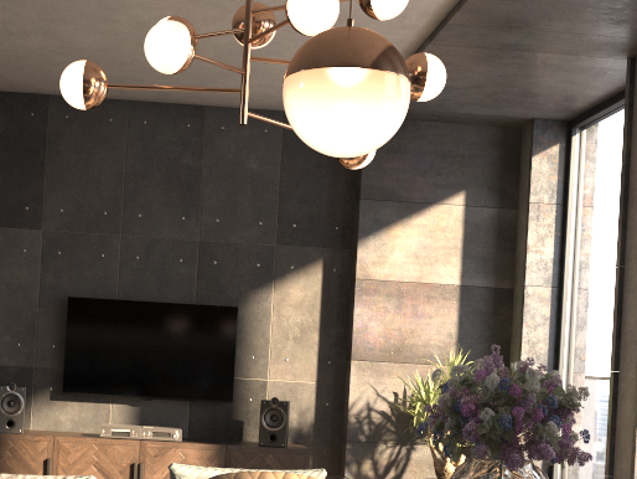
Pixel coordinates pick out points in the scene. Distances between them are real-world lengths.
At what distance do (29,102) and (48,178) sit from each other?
1.91 feet

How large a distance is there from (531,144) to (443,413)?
6.32 meters

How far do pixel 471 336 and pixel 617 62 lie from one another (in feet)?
7.87

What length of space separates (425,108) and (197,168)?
1.73 m

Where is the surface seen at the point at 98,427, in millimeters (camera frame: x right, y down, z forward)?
(-1633, 1391, 7958)

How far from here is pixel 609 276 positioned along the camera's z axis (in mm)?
7349

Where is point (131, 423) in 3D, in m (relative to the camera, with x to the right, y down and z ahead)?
(-1.39, 1.37, 8.00)

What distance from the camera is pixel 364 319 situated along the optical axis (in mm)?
8159

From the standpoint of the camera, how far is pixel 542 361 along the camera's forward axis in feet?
26.2

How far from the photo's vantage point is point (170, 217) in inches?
324

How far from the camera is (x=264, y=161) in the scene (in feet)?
27.5

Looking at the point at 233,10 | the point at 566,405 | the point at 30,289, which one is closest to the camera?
the point at 566,405

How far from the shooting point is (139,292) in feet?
26.7

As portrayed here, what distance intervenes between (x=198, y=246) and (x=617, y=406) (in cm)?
332

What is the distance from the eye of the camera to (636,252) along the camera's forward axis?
20.8 feet

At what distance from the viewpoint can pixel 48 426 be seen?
7909 millimetres

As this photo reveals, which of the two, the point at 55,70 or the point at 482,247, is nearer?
the point at 55,70

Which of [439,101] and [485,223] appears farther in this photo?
[485,223]

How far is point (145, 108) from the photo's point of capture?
8.28 m

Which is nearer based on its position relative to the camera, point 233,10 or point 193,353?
point 233,10

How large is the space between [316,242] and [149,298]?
4.38 feet

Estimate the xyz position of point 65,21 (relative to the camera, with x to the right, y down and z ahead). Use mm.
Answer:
(-1480, -1265, 6442)

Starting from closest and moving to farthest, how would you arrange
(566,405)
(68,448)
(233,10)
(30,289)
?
(566,405), (233,10), (68,448), (30,289)
